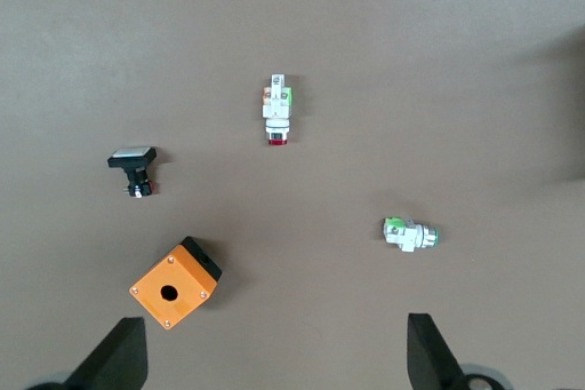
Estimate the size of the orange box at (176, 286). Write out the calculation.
Physical span ~ 9.6 cm
Opposite edges: (148, 311), (208, 258)
Span in the image = sqrt((208 - 148)**2 + (311 - 258)**2) = 80 px
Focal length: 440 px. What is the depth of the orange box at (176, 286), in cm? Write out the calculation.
Distance from the camera = focal length * physical span / span in the image = 440 * 9.6 / 80 = 52.8 cm
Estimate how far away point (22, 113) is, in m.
0.571
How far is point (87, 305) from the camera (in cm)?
62.3
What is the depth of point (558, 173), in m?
0.543
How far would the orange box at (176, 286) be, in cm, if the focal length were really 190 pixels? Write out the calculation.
Distance from the camera = focal length * physical span / span in the image = 190 * 9.6 / 80 = 22.8 cm
